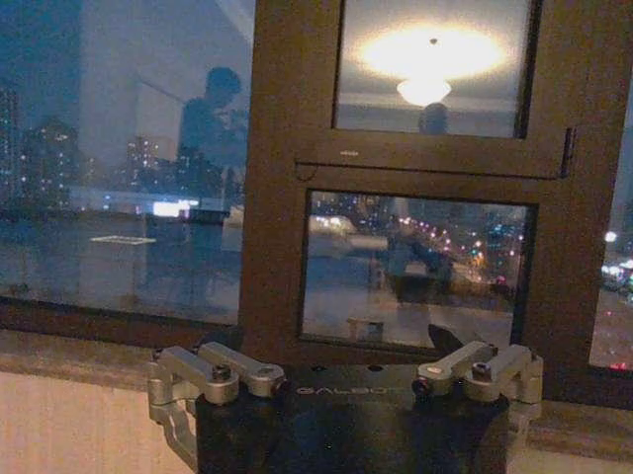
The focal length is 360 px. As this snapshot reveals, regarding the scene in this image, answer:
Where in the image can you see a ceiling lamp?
(424, 89)

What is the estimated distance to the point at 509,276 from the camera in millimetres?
667
